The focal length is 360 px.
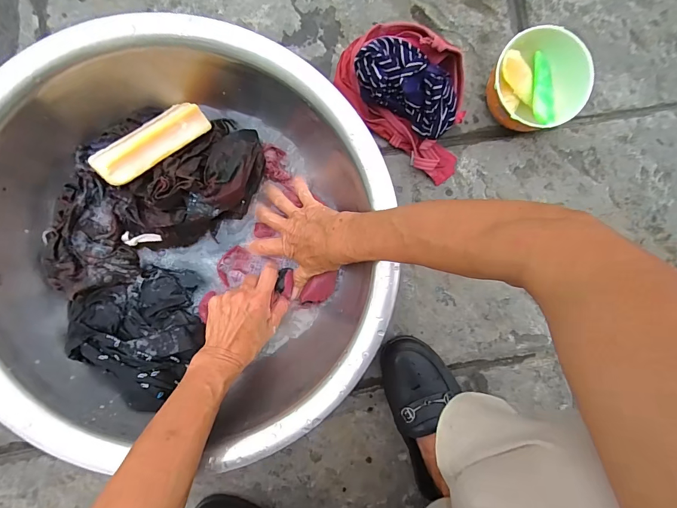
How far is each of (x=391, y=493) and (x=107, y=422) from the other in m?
0.37

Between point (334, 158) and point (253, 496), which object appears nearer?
point (334, 158)

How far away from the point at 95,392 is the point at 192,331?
113 mm

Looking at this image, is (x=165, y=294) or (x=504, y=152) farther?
(x=504, y=152)

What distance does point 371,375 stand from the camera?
1.614ft

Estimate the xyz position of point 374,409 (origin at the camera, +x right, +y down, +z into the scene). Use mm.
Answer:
(48, 210, 492)

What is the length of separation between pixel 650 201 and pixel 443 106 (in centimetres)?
34.6

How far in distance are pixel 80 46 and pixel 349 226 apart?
0.29 meters

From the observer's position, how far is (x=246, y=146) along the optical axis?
388mm

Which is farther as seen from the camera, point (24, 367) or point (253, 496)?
point (253, 496)

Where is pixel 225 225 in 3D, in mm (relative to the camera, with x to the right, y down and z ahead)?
(-135, -35, 435)

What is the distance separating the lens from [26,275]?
0.40 metres

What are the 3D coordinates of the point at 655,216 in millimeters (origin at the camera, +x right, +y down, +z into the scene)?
(451, -54, 519)

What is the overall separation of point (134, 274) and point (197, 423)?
0.19 m

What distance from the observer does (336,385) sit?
0.37 metres

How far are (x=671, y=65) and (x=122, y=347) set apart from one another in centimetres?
79.6

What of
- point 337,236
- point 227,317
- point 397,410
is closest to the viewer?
point 337,236

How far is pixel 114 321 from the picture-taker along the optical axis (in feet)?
1.34

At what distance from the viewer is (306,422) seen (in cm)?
36.1

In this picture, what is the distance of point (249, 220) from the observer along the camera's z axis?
1.433ft

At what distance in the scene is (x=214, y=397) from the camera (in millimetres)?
354

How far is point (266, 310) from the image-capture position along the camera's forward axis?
40.9cm

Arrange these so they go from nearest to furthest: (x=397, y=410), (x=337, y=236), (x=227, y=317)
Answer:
(x=337, y=236) < (x=227, y=317) < (x=397, y=410)
